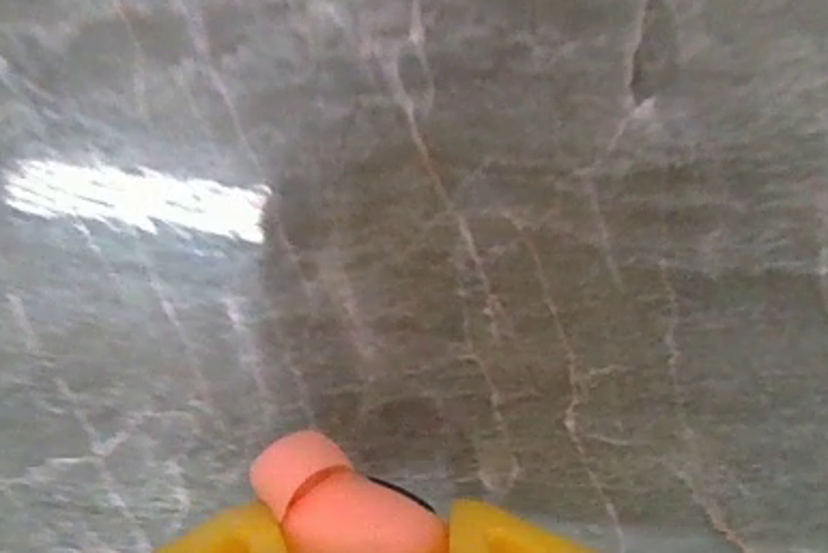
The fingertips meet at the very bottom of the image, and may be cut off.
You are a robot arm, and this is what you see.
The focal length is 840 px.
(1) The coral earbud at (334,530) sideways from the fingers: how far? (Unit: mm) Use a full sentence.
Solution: With respect to the gripper tips, the lateral displacement of the coral earbud at (334,530) is 4 mm to the left.
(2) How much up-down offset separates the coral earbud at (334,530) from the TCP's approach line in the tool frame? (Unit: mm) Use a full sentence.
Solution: Seen from the wrist camera, the coral earbud at (334,530) sits off the gripper axis vertically, at 7 mm up.
